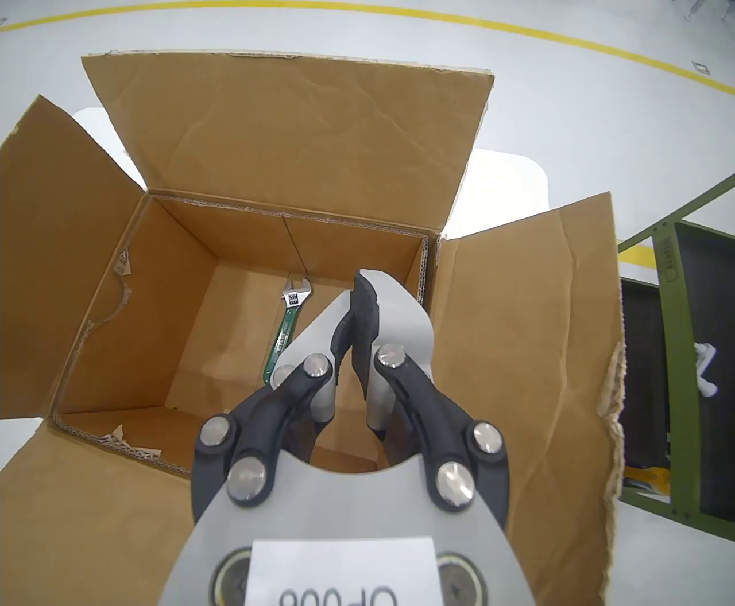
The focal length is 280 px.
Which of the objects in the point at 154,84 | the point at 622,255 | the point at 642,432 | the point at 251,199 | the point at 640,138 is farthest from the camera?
the point at 640,138

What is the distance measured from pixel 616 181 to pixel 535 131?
449 mm

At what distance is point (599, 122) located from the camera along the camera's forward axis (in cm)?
132.2

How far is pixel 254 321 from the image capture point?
0.396m

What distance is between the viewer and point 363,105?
0.613 ft

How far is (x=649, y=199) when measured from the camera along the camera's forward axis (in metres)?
1.183

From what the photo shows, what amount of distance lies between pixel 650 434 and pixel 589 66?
1972mm

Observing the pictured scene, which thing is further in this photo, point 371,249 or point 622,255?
point 622,255

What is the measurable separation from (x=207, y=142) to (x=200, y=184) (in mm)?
53

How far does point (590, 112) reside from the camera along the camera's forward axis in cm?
134.3

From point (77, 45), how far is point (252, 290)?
274.1cm

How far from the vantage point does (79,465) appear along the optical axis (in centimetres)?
20.0

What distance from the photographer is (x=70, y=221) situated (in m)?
0.217

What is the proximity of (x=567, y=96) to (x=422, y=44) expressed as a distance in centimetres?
85.8

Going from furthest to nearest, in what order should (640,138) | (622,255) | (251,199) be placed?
(640,138) > (622,255) > (251,199)

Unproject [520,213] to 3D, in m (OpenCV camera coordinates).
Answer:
(0.268, -0.135, 0.441)

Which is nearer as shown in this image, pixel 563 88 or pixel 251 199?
pixel 251 199

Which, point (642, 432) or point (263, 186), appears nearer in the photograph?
point (263, 186)

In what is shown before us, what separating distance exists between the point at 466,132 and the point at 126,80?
0.262m

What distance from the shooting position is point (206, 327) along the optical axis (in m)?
0.396

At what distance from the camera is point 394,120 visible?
0.191 metres

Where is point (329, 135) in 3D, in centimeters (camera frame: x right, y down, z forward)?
(-2.1, -12.2, 20.8)

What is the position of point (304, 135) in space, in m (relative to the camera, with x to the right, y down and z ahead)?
(-0.041, -0.124, 0.211)
